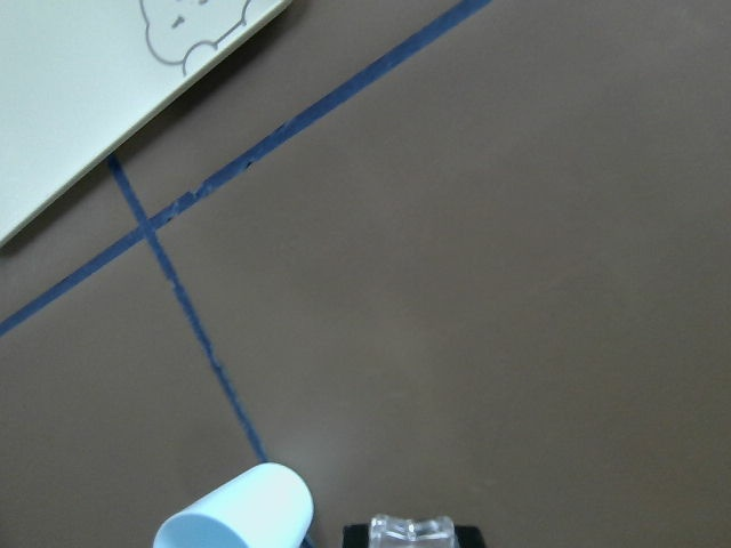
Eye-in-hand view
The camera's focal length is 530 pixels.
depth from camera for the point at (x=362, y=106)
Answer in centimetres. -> roughly 32.0 centimetres
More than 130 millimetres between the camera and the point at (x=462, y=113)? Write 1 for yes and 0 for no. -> 1
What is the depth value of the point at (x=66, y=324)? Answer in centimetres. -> roughly 41.9 centimetres
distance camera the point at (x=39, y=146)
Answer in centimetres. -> roughly 40.3 centimetres
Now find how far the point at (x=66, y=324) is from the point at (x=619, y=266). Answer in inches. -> roughly 15.8 inches
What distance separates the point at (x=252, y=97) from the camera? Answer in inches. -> roughly 13.5 inches
